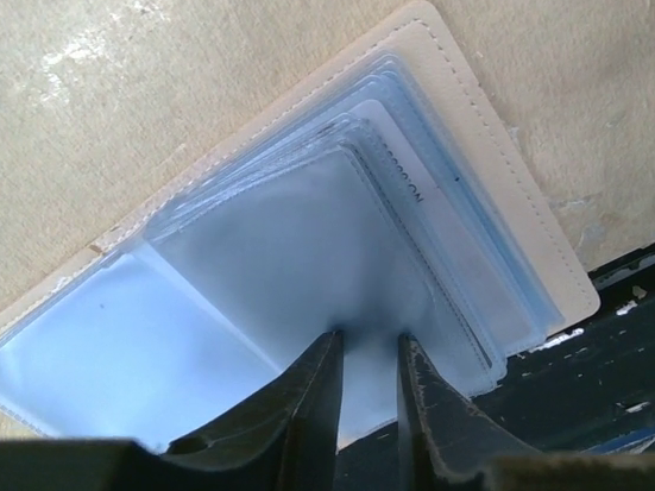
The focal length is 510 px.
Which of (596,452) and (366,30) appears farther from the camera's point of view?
(596,452)

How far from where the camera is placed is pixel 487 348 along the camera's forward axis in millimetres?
147

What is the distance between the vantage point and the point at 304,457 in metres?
0.074

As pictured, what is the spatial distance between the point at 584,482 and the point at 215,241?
11.3 centimetres

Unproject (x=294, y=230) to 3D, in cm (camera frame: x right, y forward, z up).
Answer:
(-0.8, 12.8, 0.4)

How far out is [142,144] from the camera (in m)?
0.129

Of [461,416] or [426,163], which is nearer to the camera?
[461,416]

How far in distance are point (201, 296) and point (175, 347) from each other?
2.0cm

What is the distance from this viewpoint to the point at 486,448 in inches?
2.70

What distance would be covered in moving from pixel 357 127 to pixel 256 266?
44mm

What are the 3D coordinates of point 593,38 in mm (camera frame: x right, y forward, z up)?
(62, 113, 48)

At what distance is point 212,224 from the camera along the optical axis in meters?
0.130

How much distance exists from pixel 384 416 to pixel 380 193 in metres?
0.081

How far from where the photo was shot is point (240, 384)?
0.156 meters

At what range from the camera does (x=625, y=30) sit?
111mm

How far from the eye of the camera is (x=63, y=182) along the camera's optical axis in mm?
135

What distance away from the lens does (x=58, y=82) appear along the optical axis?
123 mm

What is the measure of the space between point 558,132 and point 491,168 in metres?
0.021

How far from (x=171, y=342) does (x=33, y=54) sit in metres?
0.077

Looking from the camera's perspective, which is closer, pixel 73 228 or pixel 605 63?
pixel 605 63

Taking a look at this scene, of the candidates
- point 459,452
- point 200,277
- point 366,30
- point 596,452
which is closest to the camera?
point 459,452

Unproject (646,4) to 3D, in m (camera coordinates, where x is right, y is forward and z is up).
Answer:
(0.072, 0.108, 0.055)

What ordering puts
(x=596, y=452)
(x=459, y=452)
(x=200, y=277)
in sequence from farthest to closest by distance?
(x=596, y=452), (x=200, y=277), (x=459, y=452)
